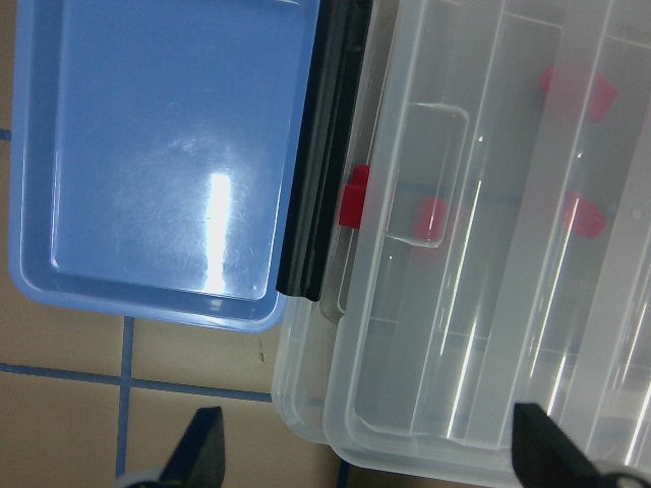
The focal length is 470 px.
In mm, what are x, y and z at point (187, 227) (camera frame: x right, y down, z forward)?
(-140, -16, 462)

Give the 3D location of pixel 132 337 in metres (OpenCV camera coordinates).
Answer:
(-0.203, 0.097, 0.484)

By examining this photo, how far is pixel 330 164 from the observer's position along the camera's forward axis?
273mm

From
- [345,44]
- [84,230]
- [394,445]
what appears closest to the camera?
[345,44]

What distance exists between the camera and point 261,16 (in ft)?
1.403

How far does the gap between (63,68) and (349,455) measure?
16.31 inches

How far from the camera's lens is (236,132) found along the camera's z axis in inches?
17.59

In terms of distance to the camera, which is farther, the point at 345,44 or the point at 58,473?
the point at 58,473

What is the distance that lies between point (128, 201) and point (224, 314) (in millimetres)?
143

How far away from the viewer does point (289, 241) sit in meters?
0.283

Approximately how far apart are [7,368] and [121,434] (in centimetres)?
13.6

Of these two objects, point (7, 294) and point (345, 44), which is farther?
point (7, 294)

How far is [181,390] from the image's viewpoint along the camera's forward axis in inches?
19.57

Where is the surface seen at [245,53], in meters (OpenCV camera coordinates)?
(-0.078, -0.175, 0.433)

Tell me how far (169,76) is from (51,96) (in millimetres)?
108

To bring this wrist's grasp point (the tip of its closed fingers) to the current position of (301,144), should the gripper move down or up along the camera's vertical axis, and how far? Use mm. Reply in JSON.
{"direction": "up", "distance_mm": 116}

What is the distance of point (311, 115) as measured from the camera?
27.0 cm

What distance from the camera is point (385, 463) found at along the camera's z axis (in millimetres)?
320

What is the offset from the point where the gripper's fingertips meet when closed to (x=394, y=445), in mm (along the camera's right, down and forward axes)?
(32, 80, 161)

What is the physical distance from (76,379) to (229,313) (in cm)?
18.5

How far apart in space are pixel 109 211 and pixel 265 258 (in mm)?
158

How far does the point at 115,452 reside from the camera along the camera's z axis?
510mm

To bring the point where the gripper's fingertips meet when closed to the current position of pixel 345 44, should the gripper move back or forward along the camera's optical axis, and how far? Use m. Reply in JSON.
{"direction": "forward", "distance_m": 0.100}

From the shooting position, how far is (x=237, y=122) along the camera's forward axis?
445 mm

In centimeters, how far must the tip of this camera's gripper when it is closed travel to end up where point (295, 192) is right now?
15.1

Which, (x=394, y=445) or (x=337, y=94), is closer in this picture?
(x=337, y=94)

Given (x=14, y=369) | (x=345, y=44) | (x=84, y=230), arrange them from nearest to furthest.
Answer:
(x=345, y=44), (x=84, y=230), (x=14, y=369)
